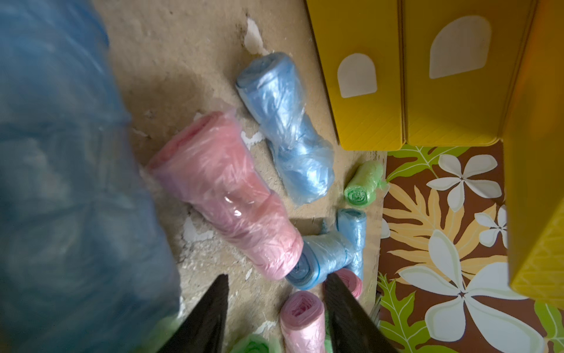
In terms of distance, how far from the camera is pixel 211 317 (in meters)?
0.07

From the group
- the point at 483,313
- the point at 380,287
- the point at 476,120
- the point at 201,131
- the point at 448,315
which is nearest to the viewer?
the point at 201,131

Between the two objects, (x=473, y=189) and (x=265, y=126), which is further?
(x=473, y=189)

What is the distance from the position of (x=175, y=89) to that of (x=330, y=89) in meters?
0.17

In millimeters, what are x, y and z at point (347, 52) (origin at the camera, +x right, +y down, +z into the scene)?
(64, -107, 186)

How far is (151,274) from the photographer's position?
2.45 inches

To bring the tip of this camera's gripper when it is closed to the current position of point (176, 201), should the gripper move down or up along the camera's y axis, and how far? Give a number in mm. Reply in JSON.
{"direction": "up", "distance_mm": 37}

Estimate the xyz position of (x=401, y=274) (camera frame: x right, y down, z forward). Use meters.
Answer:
(0.363, 0.282, 0.585)

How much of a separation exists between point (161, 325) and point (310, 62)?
0.21 metres

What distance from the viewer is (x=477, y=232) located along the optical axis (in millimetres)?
496

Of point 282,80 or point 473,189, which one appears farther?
point 473,189

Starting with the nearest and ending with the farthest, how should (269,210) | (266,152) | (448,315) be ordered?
(269,210) < (266,152) < (448,315)

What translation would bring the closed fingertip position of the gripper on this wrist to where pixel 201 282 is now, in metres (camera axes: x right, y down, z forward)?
(-0.046, 0.009, 0.020)

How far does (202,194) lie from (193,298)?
6.8cm

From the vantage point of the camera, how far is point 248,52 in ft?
0.44

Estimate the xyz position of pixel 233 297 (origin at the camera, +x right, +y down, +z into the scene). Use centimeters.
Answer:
(-3.2, 8.0, 13.6)

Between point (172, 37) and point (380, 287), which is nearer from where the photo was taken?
point (172, 37)

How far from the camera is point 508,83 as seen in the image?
152 millimetres

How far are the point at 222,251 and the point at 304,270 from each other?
70 mm

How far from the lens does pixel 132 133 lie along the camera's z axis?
0.09m

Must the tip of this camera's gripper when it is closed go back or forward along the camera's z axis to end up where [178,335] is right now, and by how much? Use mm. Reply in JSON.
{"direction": "back", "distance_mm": 35}

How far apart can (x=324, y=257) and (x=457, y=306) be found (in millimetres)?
592

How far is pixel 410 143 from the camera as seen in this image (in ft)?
0.73

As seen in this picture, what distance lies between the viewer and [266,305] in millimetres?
167

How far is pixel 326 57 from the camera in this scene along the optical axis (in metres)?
0.20

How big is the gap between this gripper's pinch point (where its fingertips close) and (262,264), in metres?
0.02

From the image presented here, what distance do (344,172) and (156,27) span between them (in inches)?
10.46
